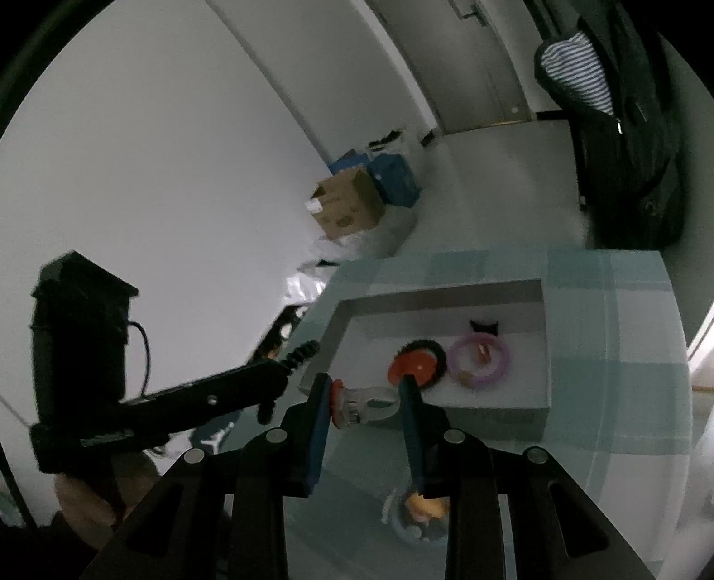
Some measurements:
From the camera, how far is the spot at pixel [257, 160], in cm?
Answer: 106.0 cm
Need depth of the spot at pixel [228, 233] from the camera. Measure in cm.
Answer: 100.5 cm
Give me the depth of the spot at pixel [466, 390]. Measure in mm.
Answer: 202 mm
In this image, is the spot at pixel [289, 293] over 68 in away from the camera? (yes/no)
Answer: No
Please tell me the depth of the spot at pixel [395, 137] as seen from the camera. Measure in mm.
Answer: 1353 mm
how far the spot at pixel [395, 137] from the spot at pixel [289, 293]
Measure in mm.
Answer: 989 mm
